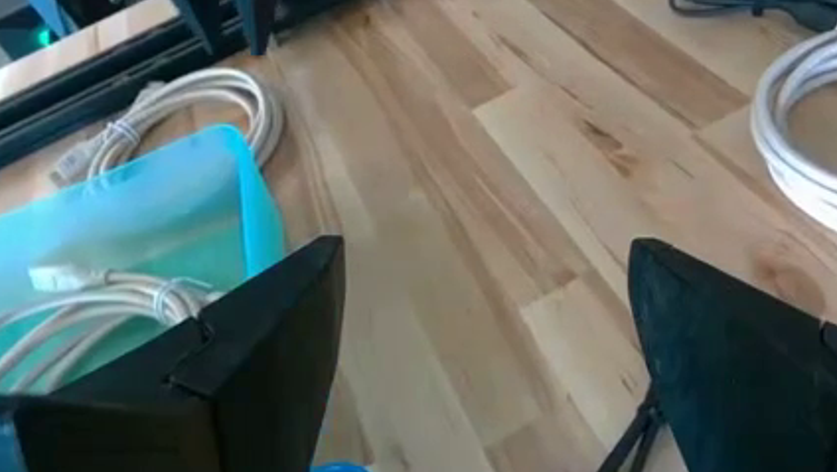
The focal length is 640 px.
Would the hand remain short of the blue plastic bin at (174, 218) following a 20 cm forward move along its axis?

Yep.

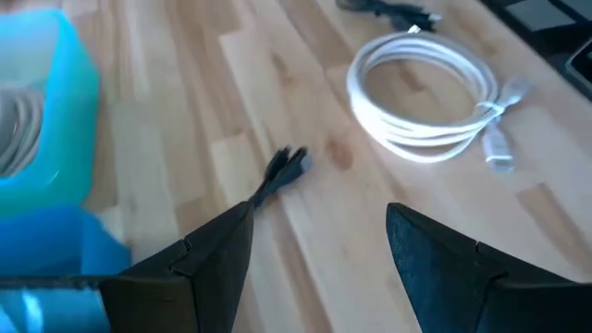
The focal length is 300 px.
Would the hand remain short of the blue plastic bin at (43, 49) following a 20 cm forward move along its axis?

Yep.

